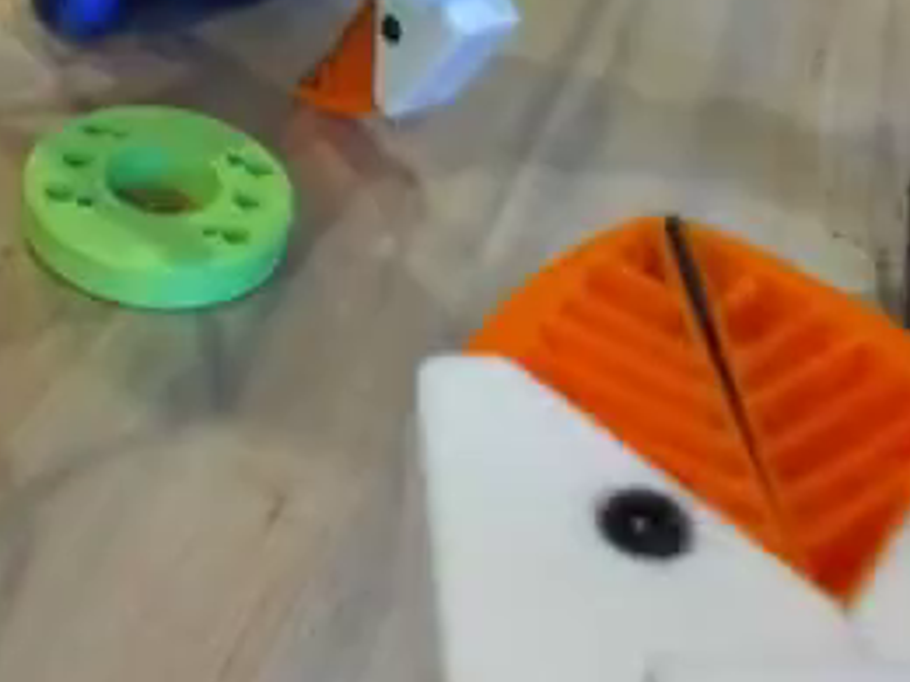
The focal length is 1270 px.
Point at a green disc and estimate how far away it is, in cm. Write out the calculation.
Pixel: (155, 190)
Edge pixels: (26, 209), (292, 209)
Size in the image = 292 − 26 = 266 px
True size ≈ 8.5 cm
Distance from the camera = focal length × true size / size in the image = 1270 × 8.5 / 266 = 40.6 cm
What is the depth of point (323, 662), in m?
0.315
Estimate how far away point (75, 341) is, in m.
0.381
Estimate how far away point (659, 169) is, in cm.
52.5
